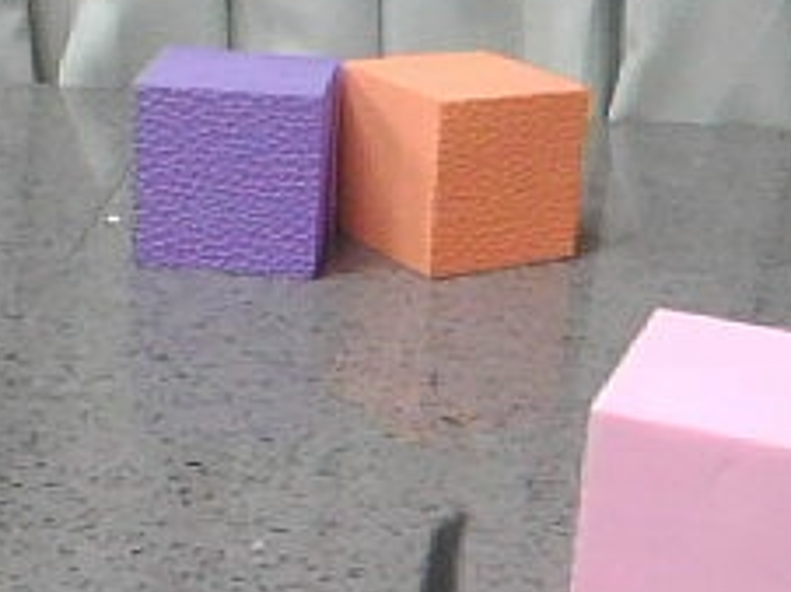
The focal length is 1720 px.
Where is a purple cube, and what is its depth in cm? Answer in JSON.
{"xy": [236, 127], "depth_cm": 53.3}
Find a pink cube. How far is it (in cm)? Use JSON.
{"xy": [771, 464], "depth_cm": 29.6}
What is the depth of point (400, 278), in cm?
55.4
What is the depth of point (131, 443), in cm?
42.5
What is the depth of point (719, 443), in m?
0.298
